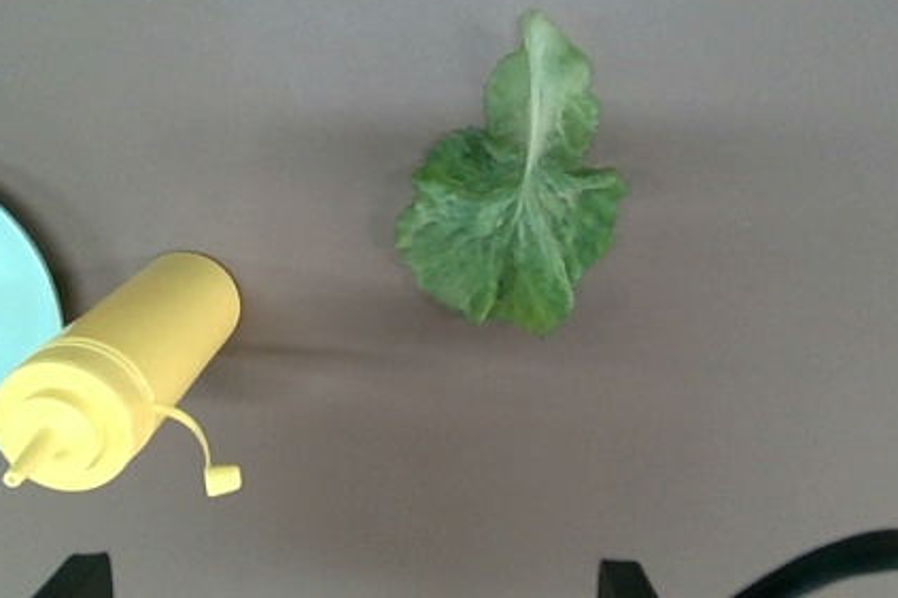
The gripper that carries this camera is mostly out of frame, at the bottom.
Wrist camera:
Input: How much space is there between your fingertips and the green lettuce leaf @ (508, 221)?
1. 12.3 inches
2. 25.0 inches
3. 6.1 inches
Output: 1. 12.3 inches
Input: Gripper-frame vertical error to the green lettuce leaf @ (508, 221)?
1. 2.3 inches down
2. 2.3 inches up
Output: 2. 2.3 inches up
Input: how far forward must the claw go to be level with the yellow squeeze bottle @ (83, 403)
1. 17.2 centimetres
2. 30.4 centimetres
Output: 1. 17.2 centimetres
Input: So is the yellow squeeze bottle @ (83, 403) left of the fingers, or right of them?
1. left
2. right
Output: 1. left
